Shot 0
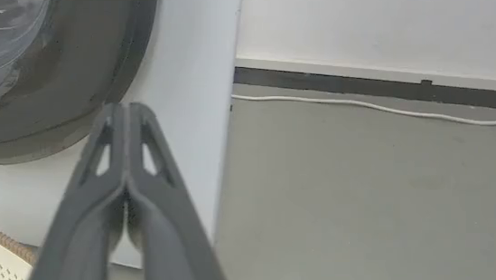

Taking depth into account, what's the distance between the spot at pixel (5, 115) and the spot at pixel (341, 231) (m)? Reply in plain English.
From the spot at pixel (5, 115) to the spot at pixel (341, 231) it is 0.555m.
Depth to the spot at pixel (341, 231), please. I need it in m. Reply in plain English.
The depth of the spot at pixel (341, 231) is 0.774m.
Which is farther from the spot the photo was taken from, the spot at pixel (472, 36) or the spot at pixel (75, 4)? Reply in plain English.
Given the spot at pixel (472, 36) and the spot at pixel (75, 4), the farther one from the lens is the spot at pixel (472, 36).
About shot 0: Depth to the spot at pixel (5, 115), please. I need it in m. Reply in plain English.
The estimated depth of the spot at pixel (5, 115) from the camera is 0.392m.
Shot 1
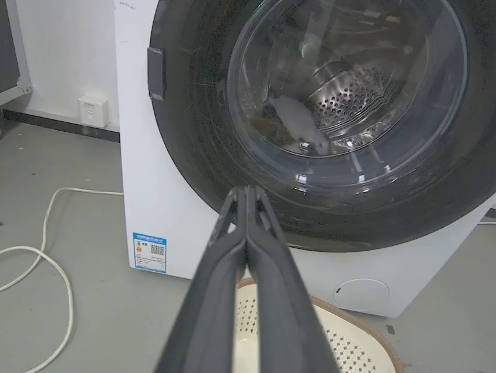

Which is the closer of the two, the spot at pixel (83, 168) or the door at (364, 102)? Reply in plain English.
Of the spot at pixel (83, 168) and the door at (364, 102), the camera is closer to the door at (364, 102).
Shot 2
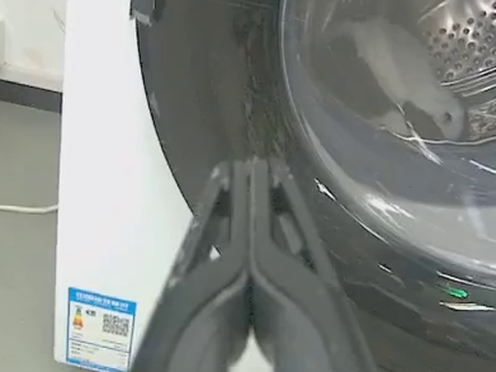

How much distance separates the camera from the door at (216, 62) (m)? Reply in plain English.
Measured from the camera, the door at (216, 62) is 0.442m away.
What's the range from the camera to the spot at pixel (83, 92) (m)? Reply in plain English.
Looking through the camera, the spot at pixel (83, 92) is about 0.495m away.
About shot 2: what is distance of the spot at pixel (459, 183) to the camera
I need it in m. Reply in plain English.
By my estimate, the spot at pixel (459, 183) is 0.517m from the camera.
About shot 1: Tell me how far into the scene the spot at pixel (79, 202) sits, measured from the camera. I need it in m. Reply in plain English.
The distance from the camera to the spot at pixel (79, 202) is 0.826m.
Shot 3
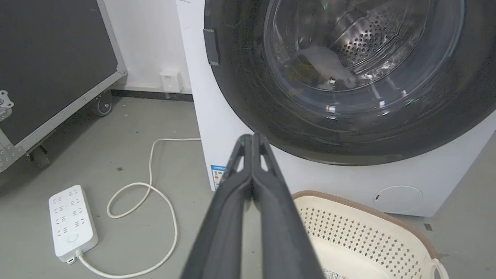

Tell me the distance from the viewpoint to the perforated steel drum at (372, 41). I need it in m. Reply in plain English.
The perforated steel drum at (372, 41) has a depth from the camera of 0.395m.
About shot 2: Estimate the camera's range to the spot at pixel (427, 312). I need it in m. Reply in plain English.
By my estimate, the spot at pixel (427, 312) is 0.474m from the camera.
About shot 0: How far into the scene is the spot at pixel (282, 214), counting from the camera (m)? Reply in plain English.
The distance from the camera to the spot at pixel (282, 214) is 0.784m.
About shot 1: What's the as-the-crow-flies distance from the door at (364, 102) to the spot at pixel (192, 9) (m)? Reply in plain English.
A straight line from the door at (364, 102) to the spot at pixel (192, 9) would be 0.266m long.
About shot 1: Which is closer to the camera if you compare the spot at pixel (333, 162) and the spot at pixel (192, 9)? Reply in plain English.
For the spot at pixel (333, 162) versus the spot at pixel (192, 9), closer to the camera is the spot at pixel (192, 9).
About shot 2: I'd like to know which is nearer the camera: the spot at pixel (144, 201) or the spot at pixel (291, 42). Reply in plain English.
From the camera's viewpoint, the closer of the spot at pixel (144, 201) and the spot at pixel (291, 42) is the spot at pixel (291, 42).
